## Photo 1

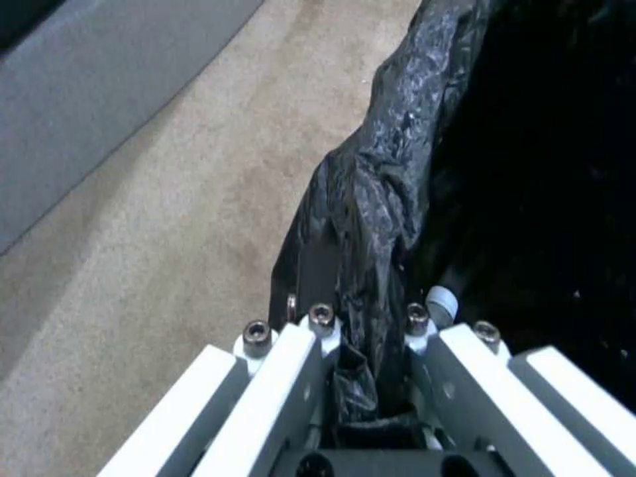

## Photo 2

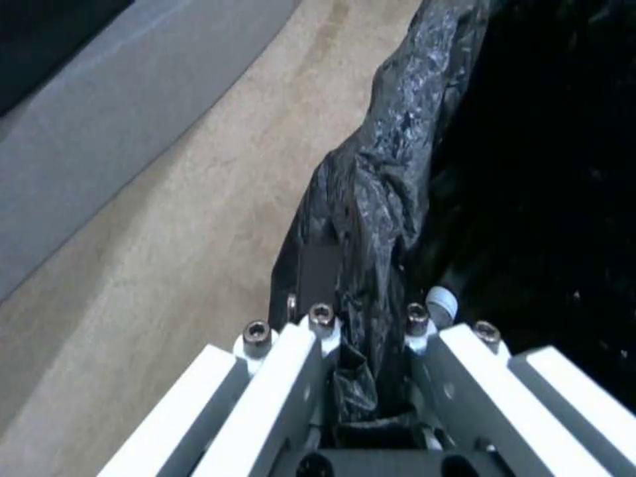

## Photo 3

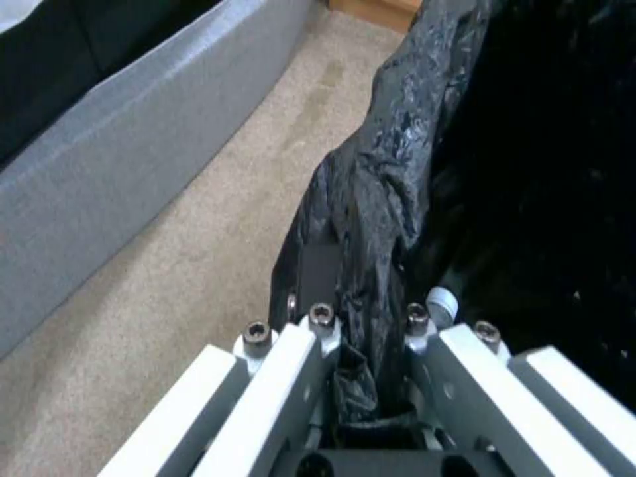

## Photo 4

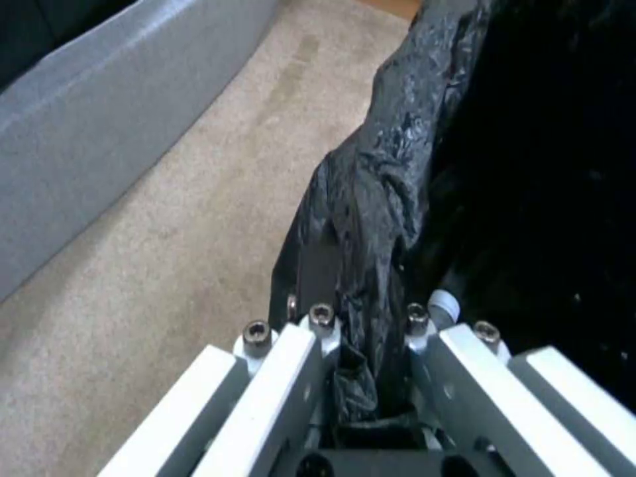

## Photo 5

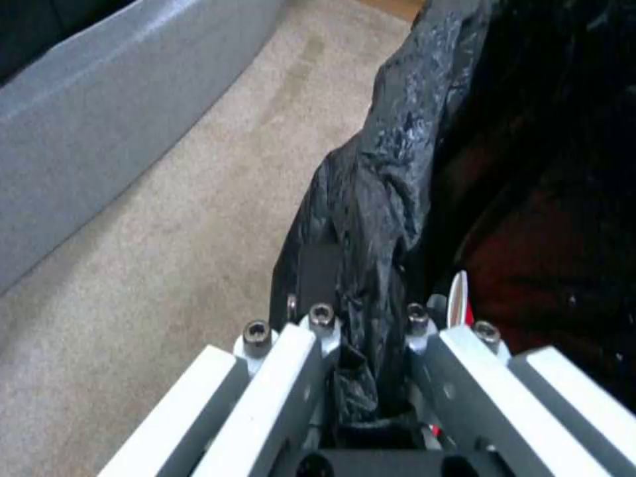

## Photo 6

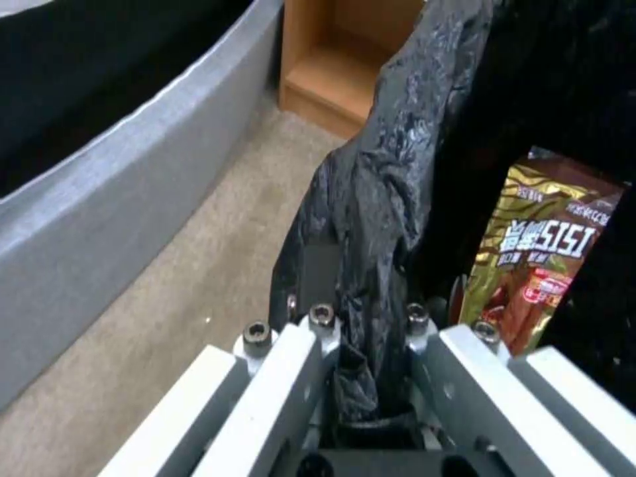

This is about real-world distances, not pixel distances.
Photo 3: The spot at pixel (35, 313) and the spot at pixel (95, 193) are 14.5 cm apart.
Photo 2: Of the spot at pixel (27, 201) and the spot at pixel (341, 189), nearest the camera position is the spot at pixel (341, 189).
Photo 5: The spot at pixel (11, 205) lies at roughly 38.5 cm from the camera.
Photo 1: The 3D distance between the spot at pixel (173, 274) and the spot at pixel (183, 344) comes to 8.1 cm.
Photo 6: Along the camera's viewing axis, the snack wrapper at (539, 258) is 19.0 cm out.
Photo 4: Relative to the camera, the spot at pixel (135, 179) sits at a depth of 54.1 cm.
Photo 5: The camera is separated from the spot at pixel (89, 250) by 47.5 cm.
